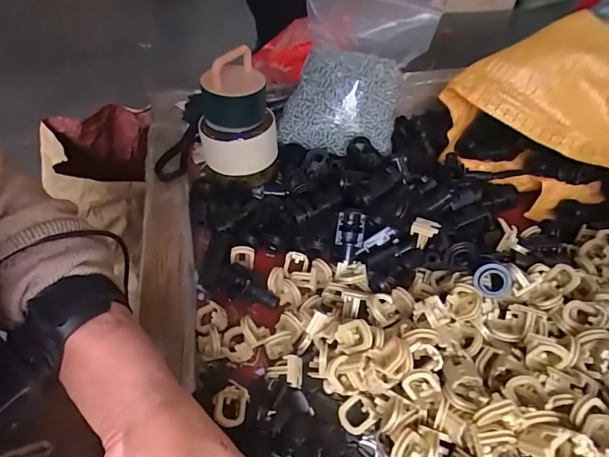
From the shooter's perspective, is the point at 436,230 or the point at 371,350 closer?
the point at 371,350

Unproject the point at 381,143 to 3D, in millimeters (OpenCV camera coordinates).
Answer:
(88, -97, 464)

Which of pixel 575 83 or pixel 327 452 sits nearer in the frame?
pixel 327 452

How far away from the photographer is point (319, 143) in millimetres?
465

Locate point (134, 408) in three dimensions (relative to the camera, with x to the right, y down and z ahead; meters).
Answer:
(-0.085, 0.090, 0.203)

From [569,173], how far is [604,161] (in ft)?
0.173

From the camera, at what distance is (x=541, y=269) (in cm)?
33.5

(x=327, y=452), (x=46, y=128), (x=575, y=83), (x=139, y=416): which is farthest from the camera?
(x=46, y=128)

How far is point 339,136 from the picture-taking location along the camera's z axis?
453mm

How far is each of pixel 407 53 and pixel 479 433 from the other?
381 mm

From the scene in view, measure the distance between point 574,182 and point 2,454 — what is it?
52.5cm

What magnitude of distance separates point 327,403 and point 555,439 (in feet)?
0.458

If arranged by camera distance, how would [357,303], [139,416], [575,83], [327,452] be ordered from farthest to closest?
[575,83], [357,303], [327,452], [139,416]

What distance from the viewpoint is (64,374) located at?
23.4 cm

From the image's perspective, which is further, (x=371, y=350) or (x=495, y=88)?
(x=495, y=88)

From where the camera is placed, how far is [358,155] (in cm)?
43.1

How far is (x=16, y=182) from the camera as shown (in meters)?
0.278

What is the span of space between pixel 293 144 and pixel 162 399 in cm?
33.1

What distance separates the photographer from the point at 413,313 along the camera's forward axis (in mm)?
302

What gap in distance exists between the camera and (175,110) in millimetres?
517

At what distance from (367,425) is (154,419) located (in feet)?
0.473

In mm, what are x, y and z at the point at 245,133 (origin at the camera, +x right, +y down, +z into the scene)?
(-59, -94, 403)

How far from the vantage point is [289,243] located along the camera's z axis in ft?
1.212
